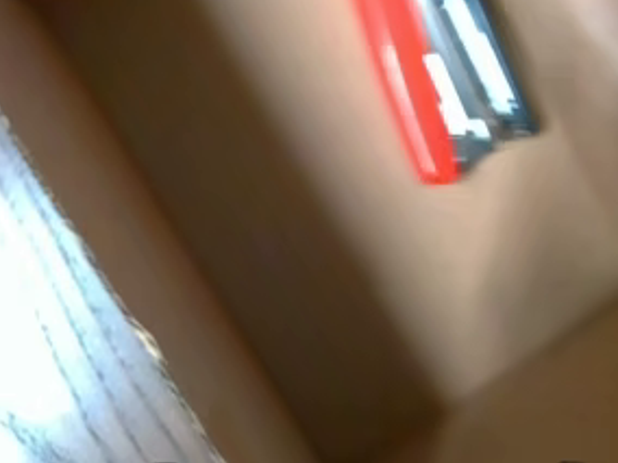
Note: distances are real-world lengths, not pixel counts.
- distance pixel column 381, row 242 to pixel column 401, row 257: 0.8 centimeters
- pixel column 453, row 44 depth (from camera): 22.0 centimeters
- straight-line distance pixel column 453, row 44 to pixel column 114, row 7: 10.9 centimeters
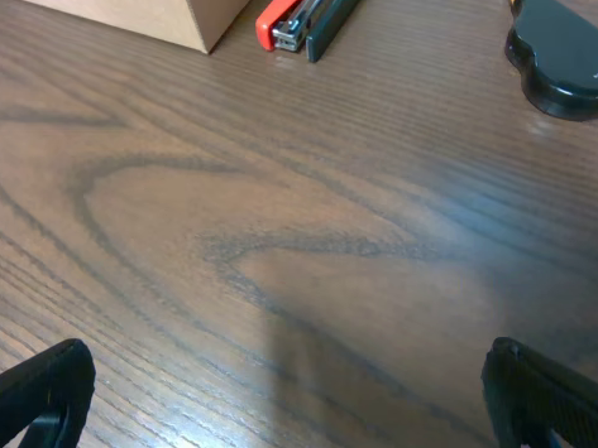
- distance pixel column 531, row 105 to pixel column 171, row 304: 20.8 centimeters
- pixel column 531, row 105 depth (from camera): 21.7 centimeters
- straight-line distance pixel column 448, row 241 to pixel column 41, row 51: 28.9 centimeters
